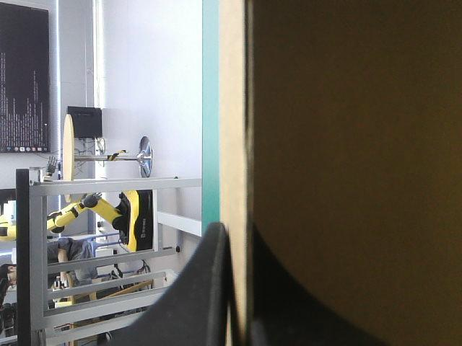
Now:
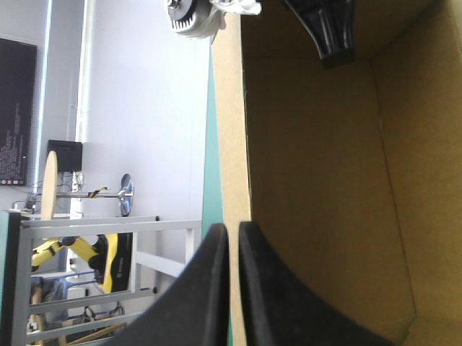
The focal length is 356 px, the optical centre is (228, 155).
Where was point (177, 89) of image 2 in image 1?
[189, 41]
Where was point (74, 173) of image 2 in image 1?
[96, 139]
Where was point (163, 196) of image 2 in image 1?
[180, 155]
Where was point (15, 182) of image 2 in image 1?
[39, 149]
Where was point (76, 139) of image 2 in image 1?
[95, 105]
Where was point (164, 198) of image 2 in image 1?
[182, 157]
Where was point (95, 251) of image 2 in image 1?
[118, 213]
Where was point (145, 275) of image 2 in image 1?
[167, 235]
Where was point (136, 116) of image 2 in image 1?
[149, 75]
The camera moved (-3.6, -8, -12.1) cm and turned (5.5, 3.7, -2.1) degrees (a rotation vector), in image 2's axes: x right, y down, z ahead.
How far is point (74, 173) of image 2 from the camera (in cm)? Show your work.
In image 1: (96, 139)
Lens distortion: small
Corrected for the turn = (96, 139) rotated by (-5.5, -3.7, 2.1) degrees = (69, 168)
Parallax in x = 69 - 74 = -5 px, too small to triangulate
Depth ≈ 519.6 cm
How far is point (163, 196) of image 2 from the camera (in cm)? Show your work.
In image 1: (180, 155)
Lens distortion: small
Corrected for the turn = (180, 155) rotated by (-5.5, -3.7, 2.1) degrees = (155, 187)
Parallax in y = 187 - 196 = -9 px, too small to triangulate
Depth ≈ 287.8 cm
